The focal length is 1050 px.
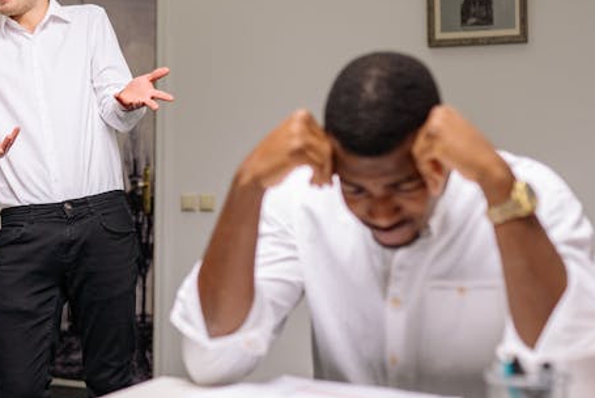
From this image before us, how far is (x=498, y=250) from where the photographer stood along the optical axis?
1.63m

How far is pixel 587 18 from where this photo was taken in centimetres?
440

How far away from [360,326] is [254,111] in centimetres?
320

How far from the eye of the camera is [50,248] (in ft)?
9.87

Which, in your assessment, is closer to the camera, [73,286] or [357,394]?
[357,394]

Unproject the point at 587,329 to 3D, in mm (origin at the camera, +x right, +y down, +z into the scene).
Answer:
(403, 181, 1491)

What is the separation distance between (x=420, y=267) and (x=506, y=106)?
9.52ft

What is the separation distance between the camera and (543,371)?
1.20 m

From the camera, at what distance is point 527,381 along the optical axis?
1.18 metres

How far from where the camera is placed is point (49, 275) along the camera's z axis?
305cm

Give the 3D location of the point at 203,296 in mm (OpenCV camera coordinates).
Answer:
(-151, 157, 1688)

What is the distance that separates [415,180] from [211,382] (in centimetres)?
44

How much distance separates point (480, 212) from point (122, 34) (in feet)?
12.3

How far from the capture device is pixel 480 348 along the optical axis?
1.78 meters

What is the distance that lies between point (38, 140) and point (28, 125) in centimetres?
6

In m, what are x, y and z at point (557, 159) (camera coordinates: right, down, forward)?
(1.09, -0.17, 4.46)

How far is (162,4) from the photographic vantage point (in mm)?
5111

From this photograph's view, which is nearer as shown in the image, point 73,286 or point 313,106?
point 73,286

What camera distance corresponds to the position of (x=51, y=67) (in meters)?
3.15

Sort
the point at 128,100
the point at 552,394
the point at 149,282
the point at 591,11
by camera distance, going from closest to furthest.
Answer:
the point at 552,394, the point at 128,100, the point at 591,11, the point at 149,282

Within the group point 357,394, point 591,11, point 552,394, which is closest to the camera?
point 552,394

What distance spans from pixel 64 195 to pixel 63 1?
102 inches

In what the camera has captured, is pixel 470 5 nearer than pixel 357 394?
No
